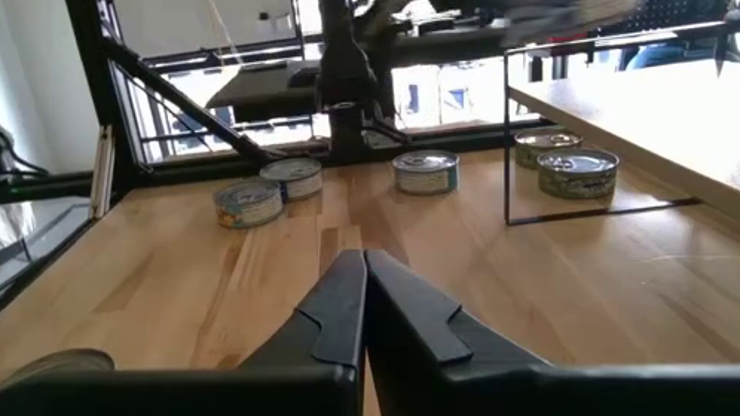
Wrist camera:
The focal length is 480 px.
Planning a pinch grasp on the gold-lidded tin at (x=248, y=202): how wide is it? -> 8.1 cm
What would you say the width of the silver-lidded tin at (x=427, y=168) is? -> 7.6 cm
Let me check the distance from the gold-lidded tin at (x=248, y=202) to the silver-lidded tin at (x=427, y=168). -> 22.5 cm
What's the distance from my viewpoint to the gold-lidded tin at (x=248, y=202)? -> 57.9 cm
